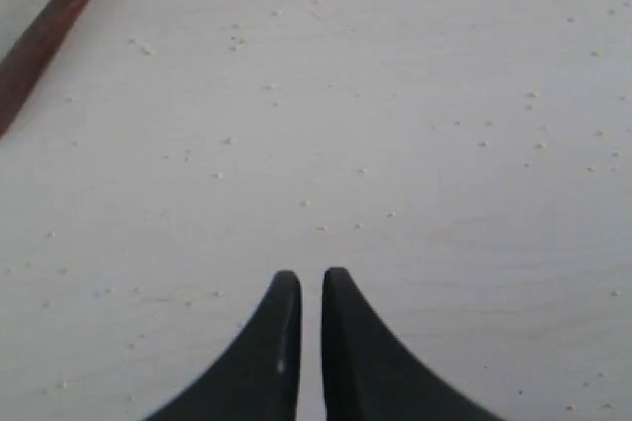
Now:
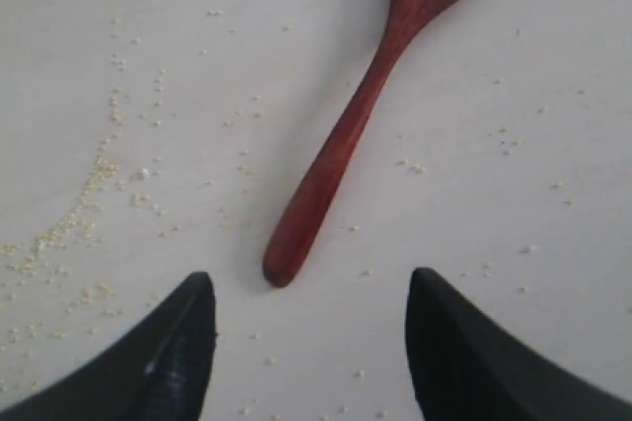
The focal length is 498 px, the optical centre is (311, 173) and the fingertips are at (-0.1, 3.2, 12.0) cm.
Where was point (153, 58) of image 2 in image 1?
out of view
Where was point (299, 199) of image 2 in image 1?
[11, 61]
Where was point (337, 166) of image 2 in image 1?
[57, 32]
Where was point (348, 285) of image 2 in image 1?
[56, 152]
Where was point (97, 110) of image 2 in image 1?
out of view
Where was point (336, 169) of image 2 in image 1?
[56, 35]
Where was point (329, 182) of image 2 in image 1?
[41, 49]
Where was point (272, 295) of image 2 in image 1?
out of view
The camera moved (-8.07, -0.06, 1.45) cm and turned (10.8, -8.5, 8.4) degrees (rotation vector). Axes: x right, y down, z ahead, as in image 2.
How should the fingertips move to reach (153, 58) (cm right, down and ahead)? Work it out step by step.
Same point in image 1: out of view, so can't triangulate
Depth by eye ≈ 21.7 cm
Right of the camera = (x − centre x) × depth / focal length = (153 − 311) × 21.7 / 498 = -6.9 cm
Down from the camera = (y − centre y) × depth / focal length = (58 − 173) × 21.7 / 498 = -5.0 cm
Offset = (right, down, depth) − fingertips = (-6.9, -5.0, 21.7) − (-0.1, 3.2, 12.0) = (-6.8, -8.2, 9.7) cm
Between the fingers? no
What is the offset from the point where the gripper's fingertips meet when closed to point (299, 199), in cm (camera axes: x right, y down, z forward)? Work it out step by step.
Same point in image 1: (11, 61)
Lens distortion: small
Corrected for the turn = (11, 61) rotated by (-10.8, 8.5, -8.4) degrees = (103, 197)
Disparity in x = 103 − 299 = -196 px
Pixels from centre = 103 − 311 = -208 px
Depth = (focal length × move right − pixels from centre × move ahead) / disparity = (498 × (-8.07) − (-208) × 1.45) / (-196) = (-4018.86 − (-301.6)) / (-196) = -3717.26 / (-196) = 19.0 cm
Right of the camera = (x − centre x) × depth / focal length = (299 − 311) × 19.0 / 498 = -0.5 cm
Down from the camera = (y − centre y) × depth / focal length = (199 − 173) × 19.0 / 498 = 1.0 cm
Offset = (right, down, depth) − fingertips = (-0.5, 1.0, 19.0) − (-0.1, 3.2, 12.0) = (-0.4, -2.2, 7.0) cm
Between the fingers? no
